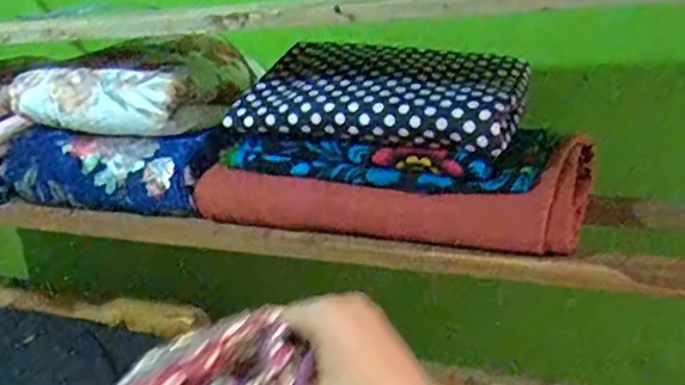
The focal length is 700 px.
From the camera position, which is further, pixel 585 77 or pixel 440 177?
pixel 585 77

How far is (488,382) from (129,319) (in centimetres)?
50.4

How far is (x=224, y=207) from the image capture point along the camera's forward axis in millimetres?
733

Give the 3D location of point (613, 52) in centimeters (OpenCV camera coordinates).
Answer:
(28.5, -14.8, 73.3)

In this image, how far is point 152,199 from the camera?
76.9cm

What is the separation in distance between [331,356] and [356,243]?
0.969ft

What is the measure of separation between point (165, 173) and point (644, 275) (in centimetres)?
48.5

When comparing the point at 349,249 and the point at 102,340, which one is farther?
the point at 102,340

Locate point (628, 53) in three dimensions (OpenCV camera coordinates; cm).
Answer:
(28.7, -14.0, 70.2)

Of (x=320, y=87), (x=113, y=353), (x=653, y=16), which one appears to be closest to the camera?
(x=653, y=16)

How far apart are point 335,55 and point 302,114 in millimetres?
125

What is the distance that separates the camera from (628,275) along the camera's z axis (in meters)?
0.564

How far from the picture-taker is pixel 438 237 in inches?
25.14

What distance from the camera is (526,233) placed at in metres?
0.600

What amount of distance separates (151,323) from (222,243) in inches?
11.83

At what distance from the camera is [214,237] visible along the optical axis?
74.8 centimetres

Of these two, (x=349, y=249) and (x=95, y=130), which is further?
(x=95, y=130)

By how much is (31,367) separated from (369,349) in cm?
63.8

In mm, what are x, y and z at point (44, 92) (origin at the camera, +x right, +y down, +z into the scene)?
(-343, -115, 804)

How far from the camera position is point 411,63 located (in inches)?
28.84

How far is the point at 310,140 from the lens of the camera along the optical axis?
683mm

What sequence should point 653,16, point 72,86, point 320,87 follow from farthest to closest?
point 72,86, point 320,87, point 653,16

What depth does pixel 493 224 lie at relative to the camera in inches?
23.90
